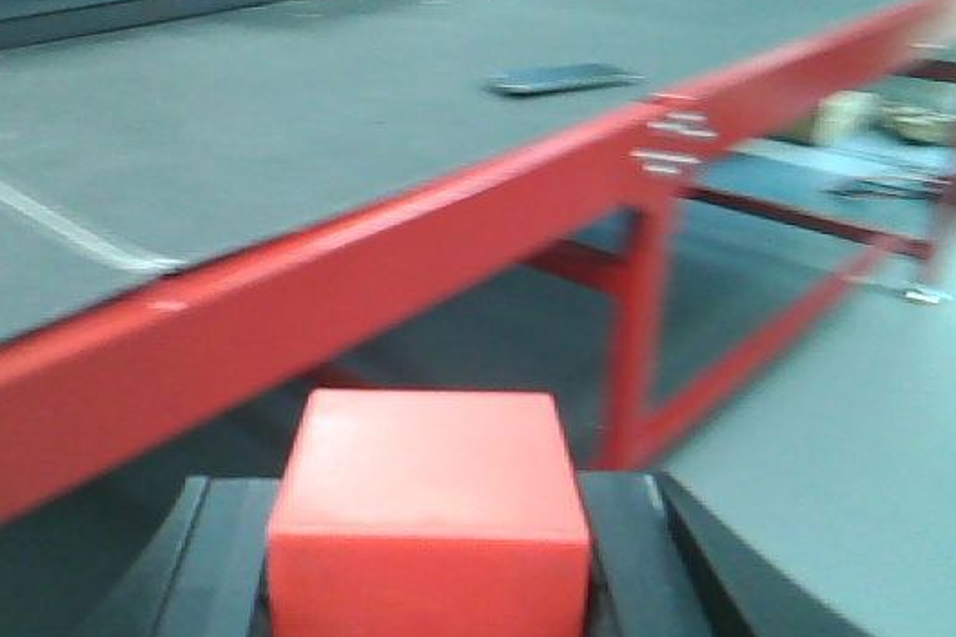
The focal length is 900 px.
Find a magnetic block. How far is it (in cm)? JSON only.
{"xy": [425, 585], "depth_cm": 9.6}
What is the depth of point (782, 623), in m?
0.081
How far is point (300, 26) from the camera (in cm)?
142.0
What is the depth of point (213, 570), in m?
0.096
